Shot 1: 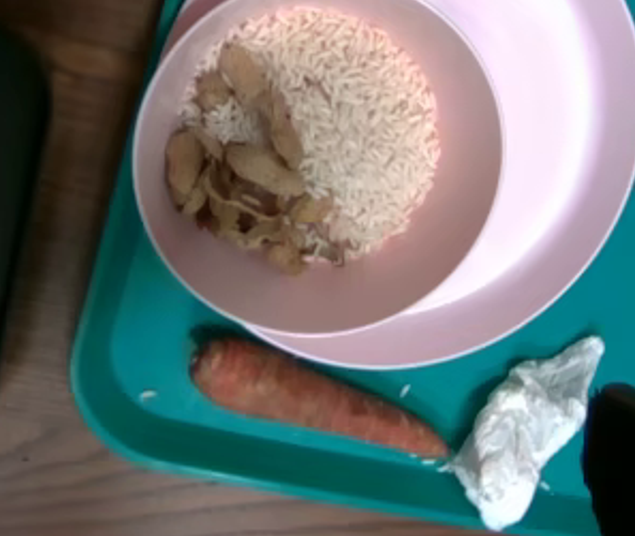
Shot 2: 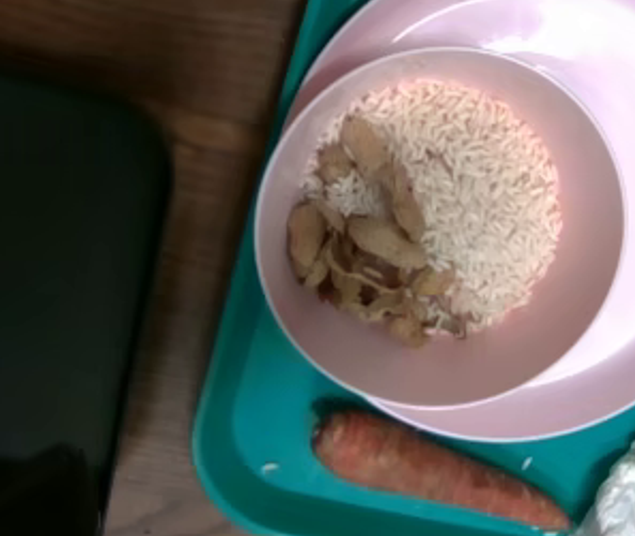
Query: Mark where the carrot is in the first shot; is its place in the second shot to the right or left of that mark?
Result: Right
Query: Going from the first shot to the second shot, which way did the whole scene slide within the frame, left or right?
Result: Right
